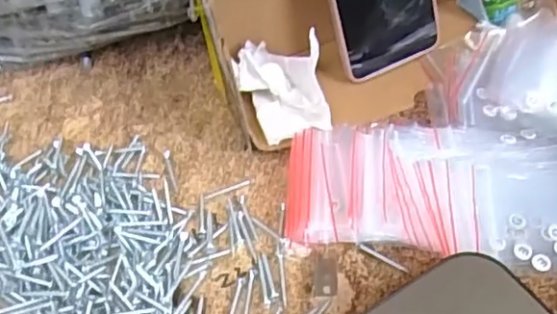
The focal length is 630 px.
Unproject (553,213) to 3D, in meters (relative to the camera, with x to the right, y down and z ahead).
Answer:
(0.165, 0.034, 0.376)

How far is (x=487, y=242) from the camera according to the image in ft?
1.188

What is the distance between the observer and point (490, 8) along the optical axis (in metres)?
0.475

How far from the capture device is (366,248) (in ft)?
1.226

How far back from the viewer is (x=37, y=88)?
1.613 feet

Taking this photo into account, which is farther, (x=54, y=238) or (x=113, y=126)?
(x=113, y=126)

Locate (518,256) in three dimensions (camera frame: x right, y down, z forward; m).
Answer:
(0.137, 0.057, 0.359)

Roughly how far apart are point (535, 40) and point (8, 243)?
0.381 metres

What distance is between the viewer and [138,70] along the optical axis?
495 millimetres

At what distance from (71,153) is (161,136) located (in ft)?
0.205

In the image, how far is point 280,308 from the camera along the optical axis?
0.355m

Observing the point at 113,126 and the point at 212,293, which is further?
the point at 113,126

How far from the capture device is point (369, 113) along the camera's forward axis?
446mm

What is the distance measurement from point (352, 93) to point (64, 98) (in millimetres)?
219

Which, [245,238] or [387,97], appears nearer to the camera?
[245,238]

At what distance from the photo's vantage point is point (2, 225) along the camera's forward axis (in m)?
0.375

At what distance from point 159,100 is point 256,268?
167mm

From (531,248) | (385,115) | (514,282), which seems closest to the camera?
(514,282)

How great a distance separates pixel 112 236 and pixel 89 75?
16.8 centimetres

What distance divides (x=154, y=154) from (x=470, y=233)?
215 mm

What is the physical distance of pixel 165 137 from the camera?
1.467ft

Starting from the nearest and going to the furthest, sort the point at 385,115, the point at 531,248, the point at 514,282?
the point at 514,282
the point at 531,248
the point at 385,115

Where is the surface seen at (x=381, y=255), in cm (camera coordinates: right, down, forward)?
(6.1, 5.8, 37.1)
